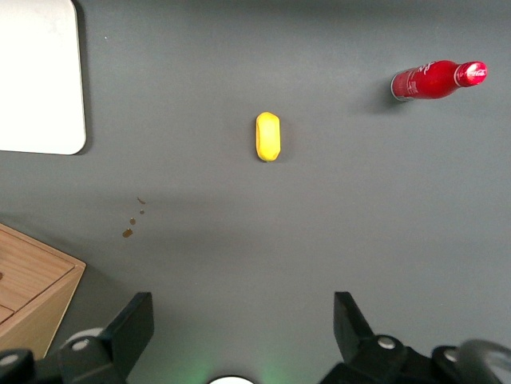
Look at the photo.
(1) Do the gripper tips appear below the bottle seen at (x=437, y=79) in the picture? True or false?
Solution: True.
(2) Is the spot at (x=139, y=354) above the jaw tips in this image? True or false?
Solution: False.
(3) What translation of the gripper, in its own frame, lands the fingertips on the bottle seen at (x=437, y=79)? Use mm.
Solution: 246 millimeters to the right; 170 millimeters up; 278 millimeters forward.
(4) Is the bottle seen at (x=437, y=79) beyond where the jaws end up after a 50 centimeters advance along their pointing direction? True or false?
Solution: False.
